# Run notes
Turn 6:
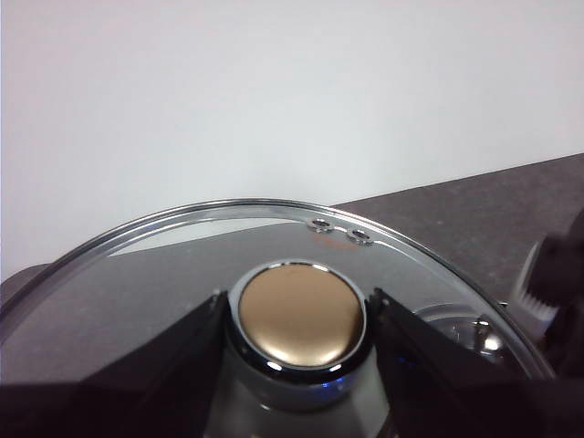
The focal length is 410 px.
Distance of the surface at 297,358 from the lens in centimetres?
10.9 cm

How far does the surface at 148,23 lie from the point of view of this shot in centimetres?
62.5 cm

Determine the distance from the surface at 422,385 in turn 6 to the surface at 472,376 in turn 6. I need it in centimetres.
1.7 cm

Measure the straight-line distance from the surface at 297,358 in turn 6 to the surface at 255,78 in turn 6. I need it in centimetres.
65.5 cm

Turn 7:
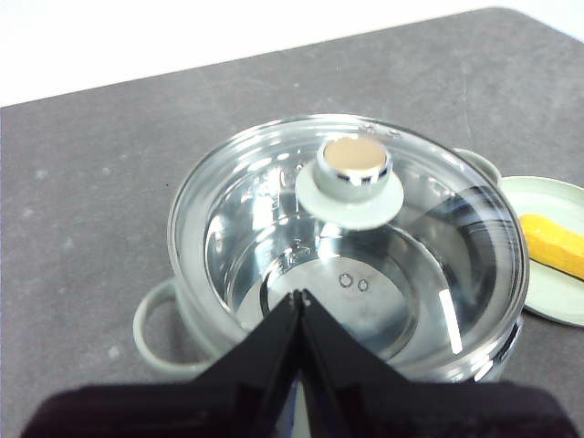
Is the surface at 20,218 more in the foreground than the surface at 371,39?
yes

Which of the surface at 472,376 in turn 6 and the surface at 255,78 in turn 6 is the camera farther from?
the surface at 255,78 in turn 6

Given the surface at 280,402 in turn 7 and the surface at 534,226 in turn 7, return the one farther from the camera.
the surface at 534,226 in turn 7

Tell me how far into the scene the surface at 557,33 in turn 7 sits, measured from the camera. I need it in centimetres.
86.1 cm

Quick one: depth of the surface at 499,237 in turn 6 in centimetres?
72.8 cm

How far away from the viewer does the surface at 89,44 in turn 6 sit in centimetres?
62.8 cm

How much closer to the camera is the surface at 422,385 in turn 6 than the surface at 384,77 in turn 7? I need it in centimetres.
63.6 cm

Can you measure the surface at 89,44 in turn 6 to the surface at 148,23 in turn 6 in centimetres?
9.4 cm

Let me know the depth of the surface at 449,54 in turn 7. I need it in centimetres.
79.1 cm

